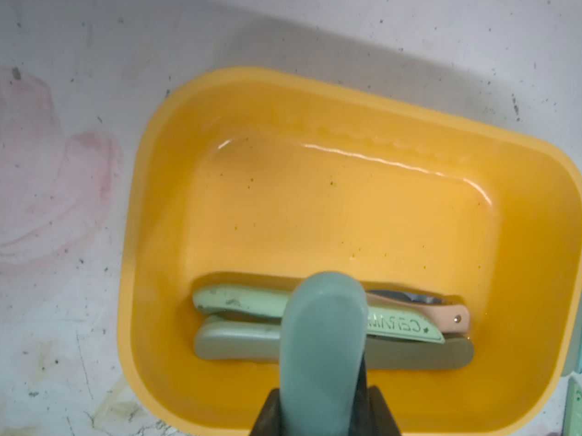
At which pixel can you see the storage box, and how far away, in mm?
[319,191], 208 mm

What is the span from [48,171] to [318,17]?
18.5 centimetres

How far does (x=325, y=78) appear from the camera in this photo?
208 millimetres

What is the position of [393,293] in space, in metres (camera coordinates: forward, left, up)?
(0.214, -0.074, -0.051)

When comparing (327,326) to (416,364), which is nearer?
(327,326)

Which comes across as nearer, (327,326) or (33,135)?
(327,326)

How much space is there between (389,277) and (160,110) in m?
0.168

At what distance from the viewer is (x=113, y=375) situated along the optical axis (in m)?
0.209

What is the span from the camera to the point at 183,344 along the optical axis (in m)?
0.186

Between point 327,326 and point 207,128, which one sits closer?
point 327,326

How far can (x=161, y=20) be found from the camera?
0.650 ft

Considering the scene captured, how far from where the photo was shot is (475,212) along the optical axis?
22.0 cm

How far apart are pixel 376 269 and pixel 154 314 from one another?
5.50 inches

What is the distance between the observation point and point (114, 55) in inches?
7.77

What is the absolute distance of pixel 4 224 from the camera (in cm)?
19.9

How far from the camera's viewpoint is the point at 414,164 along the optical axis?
8.32 inches

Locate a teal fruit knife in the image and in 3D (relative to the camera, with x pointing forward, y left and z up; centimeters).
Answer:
(321, 339), at (8.3, -0.9, -3.1)

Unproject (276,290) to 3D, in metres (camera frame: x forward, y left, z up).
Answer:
(0.200, 0.008, -0.044)

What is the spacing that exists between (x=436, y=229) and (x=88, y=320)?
0.779 feet
